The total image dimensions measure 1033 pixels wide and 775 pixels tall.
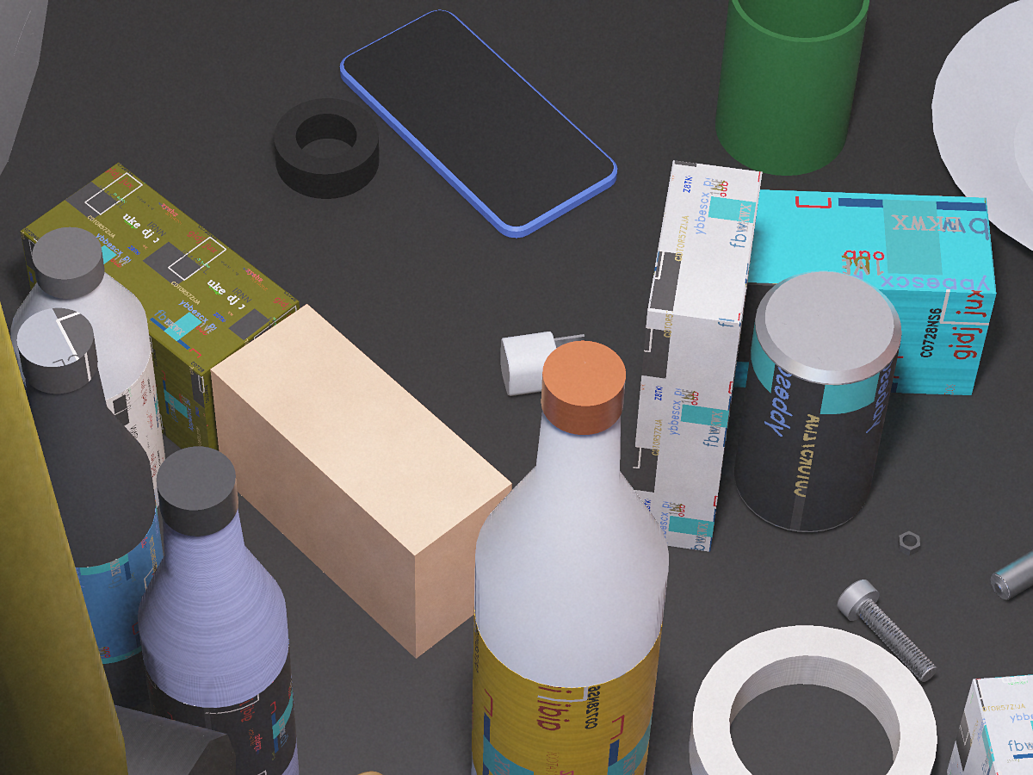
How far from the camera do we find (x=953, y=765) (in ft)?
4.018

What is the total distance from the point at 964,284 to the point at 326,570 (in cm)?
33.1

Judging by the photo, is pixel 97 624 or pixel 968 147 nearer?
pixel 97 624

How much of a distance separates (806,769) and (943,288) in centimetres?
24.1

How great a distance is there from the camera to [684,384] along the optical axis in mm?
1215

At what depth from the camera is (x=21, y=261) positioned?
1.414m

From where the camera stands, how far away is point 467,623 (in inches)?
50.50

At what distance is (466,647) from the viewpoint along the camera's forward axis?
1275mm

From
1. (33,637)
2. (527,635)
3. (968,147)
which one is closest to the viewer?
(33,637)

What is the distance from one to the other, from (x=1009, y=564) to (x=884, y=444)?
0.094m

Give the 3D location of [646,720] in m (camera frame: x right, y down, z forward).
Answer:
(0.054, 0.138, 1.145)

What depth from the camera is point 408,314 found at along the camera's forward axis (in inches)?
55.01

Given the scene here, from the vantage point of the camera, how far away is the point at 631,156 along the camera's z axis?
146.8cm

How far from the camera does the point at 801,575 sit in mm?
1304

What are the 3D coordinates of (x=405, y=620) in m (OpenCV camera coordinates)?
(-0.050, 0.106, 1.254)

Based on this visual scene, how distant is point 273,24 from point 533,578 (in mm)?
564

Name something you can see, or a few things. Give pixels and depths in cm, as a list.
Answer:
- nut (912, 538): 131.5 cm
- block (356, 475): 123.1 cm

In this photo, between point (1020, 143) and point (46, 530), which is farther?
point (1020, 143)
